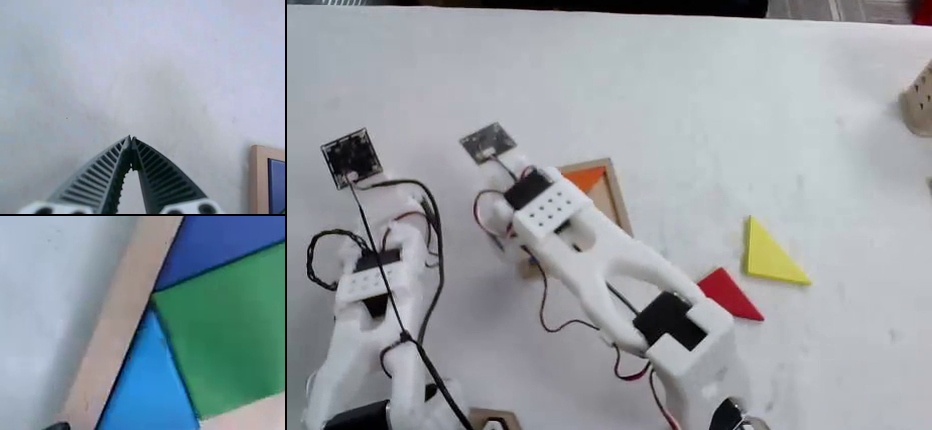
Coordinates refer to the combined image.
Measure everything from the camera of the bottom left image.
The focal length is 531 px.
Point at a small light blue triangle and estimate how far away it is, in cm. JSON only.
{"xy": [146, 392], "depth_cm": 15.4}
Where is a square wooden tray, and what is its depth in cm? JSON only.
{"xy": [148, 234], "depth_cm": 14.6}
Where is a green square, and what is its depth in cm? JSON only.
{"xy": [244, 328], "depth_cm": 14.6}
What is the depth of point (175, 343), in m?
0.150
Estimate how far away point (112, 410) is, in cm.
15.7
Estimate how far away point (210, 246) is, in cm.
14.5
